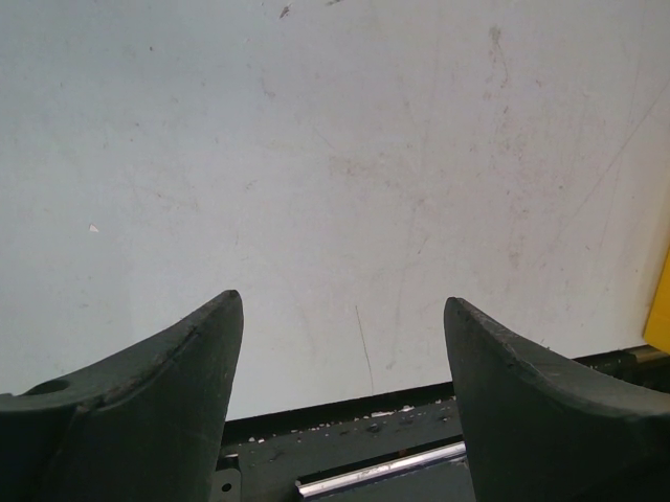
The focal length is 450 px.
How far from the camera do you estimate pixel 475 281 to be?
35.6cm

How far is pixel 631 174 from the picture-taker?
0.410 m

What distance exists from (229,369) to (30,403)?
0.244ft

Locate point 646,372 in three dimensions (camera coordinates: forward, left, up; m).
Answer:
(0.495, -0.354, -0.138)

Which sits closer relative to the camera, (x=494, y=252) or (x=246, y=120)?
(x=246, y=120)

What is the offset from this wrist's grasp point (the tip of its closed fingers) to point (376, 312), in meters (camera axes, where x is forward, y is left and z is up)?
(0.172, -0.028, -0.026)

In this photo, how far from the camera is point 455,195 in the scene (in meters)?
0.326

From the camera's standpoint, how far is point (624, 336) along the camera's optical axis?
471mm

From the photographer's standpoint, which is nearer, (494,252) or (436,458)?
(494,252)

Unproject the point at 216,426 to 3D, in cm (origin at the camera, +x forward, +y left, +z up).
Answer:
(12.1, 3.2, -4.7)

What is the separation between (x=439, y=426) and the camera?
0.376m

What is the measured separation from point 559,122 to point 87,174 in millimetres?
335

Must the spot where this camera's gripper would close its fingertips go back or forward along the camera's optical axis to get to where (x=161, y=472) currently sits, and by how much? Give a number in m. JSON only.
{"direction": "back", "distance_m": 0.064}

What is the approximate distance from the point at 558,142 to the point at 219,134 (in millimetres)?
271

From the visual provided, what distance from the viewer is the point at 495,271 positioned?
14.29 inches

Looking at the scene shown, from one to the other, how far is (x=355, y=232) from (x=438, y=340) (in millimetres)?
121

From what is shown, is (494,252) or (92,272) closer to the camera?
(92,272)

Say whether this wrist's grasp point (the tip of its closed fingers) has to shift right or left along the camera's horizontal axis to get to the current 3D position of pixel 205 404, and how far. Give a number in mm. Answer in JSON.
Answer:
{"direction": "left", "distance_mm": 34}

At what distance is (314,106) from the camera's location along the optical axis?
26.4 centimetres

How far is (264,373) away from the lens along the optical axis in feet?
0.962

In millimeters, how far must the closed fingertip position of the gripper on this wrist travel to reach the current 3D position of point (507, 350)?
65

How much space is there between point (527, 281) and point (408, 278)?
126 mm

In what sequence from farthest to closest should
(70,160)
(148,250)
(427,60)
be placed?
(427,60)
(148,250)
(70,160)

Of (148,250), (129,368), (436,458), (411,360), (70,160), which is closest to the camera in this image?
(129,368)

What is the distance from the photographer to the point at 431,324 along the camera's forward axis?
34.7 cm

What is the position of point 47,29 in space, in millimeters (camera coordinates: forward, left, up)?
(203, 128, 99)

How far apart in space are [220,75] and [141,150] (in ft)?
0.185
